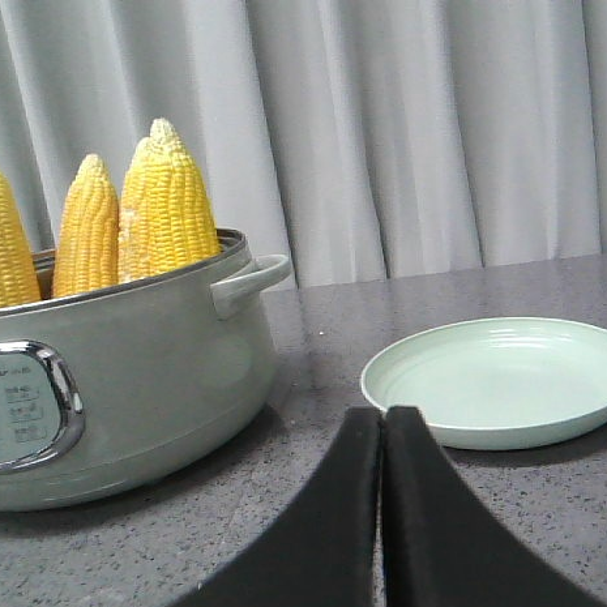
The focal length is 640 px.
Prompt: From fingertips to the cream plate at (495, 384), what's the distance, in inches?
Response: 14.8

Prompt: Forward gap along the gripper's axis between gripper tips and the pot at (101, 390), in inches?
Response: 8.9

Prompt: How far laterally do the gripper fingers have to travel to be aligned with the pot at (101, 390), in inches?
Response: left 6.2

